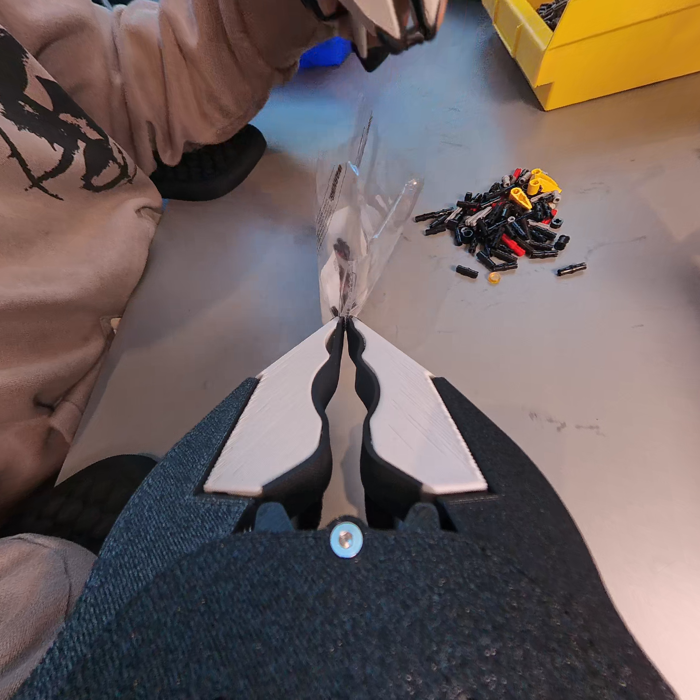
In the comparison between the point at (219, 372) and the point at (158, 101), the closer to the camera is the point at (219, 372).
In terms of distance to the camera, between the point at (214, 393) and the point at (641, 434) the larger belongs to the point at (214, 393).
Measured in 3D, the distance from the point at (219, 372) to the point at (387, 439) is 19.7 cm.
